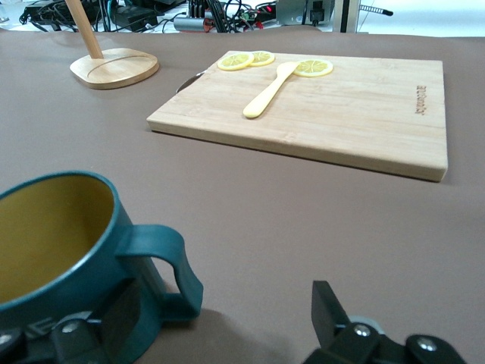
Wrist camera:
What is the current distance between the fingertips and the teal cup at (71, 244) (centimetres)? Answer: about 10.0 cm
What is the current distance between the fingertips and the wooden cutting board at (371, 115) (centimetres)? Answer: about 25.6 cm
